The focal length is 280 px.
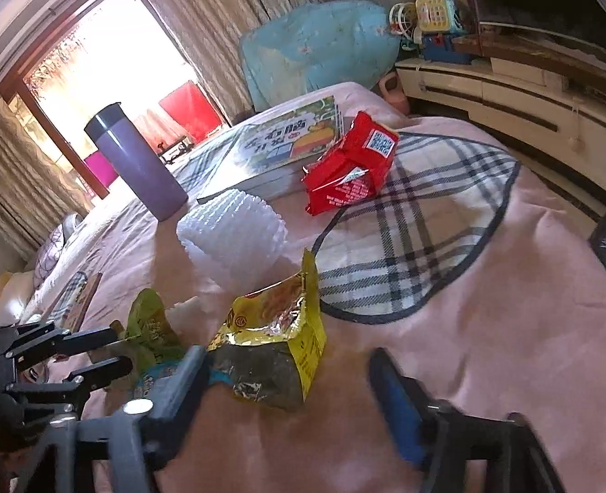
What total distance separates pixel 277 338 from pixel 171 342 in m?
0.111

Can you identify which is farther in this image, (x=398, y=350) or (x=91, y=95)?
(x=91, y=95)

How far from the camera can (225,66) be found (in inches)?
70.33

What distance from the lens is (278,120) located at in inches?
14.24

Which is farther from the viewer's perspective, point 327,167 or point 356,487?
point 327,167

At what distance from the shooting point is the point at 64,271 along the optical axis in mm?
1110

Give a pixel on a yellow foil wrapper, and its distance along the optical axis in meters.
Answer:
(277,342), 0.107 meters

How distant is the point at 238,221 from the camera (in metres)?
0.176

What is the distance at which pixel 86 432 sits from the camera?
0.050m

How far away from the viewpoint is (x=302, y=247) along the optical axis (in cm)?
20.1

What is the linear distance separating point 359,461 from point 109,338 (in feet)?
0.689

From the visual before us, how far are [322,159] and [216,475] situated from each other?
0.199 meters

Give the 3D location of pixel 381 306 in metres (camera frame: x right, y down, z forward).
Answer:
(0.041, 0.031, 0.141)

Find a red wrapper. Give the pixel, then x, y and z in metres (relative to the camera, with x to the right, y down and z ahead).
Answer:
(350, 171), at (0.031, -0.048, 0.175)

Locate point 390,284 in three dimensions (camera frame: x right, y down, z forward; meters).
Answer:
(0.048, 0.020, 0.148)

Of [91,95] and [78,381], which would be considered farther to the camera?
[91,95]

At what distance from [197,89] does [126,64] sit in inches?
38.16

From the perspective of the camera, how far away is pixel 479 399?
8.6 centimetres

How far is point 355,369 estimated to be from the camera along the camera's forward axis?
0.123 m
